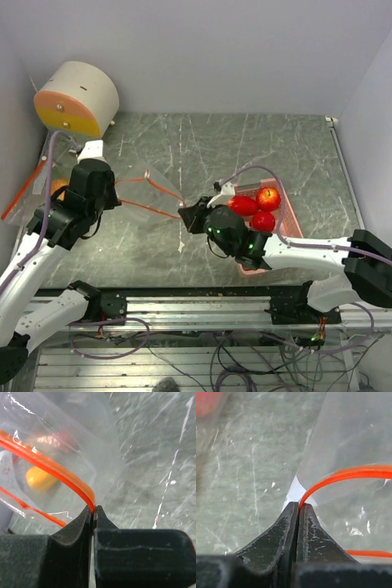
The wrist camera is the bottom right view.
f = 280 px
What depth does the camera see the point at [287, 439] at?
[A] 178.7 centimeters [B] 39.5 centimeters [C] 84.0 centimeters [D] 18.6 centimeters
B
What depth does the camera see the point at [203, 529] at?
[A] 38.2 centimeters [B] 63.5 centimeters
A
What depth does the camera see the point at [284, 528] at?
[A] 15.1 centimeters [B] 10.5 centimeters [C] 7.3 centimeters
B
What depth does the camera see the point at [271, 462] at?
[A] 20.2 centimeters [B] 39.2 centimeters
B
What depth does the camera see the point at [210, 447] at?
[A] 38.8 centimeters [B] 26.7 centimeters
A
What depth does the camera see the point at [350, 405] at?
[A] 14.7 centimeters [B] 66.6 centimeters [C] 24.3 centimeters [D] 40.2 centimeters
D
